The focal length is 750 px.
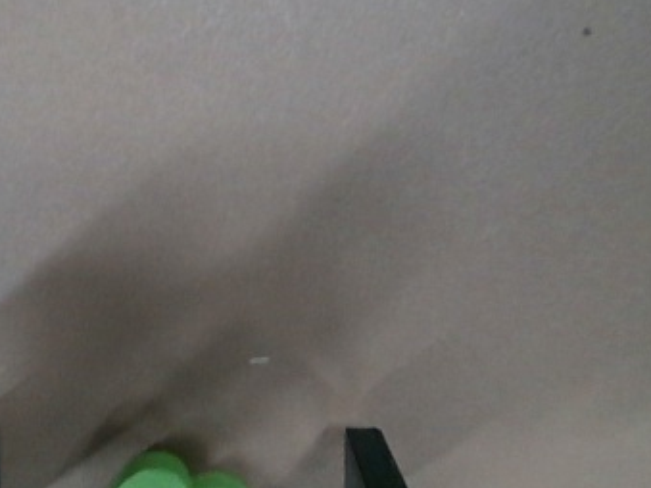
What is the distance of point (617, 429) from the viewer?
17.2 cm

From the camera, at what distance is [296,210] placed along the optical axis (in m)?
0.150

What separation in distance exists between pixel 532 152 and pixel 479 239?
0.067 ft

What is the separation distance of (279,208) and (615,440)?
0.292 ft

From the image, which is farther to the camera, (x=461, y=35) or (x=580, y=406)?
(x=580, y=406)

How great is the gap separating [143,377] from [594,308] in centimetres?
9.5

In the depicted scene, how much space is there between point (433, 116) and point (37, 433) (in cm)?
10.4

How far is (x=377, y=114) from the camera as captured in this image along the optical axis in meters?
0.149

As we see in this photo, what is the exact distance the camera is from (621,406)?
0.171 m

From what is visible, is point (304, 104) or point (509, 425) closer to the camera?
point (304, 104)

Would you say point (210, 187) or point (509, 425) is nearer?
point (210, 187)

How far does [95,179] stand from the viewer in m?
0.142

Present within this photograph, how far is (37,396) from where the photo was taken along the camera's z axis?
15.0 cm

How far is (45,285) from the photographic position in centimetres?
14.5

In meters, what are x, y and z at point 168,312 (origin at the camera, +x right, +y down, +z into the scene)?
(-0.032, 0.014, 0.151)

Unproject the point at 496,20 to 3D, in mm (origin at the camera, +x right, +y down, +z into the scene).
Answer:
(33, -44, 148)

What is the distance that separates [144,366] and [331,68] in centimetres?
7.1

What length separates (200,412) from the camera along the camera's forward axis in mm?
157

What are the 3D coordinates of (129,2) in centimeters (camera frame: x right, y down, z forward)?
(-3.7, -4.6, 13.6)

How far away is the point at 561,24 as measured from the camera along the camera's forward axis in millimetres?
151

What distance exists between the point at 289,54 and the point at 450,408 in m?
0.081
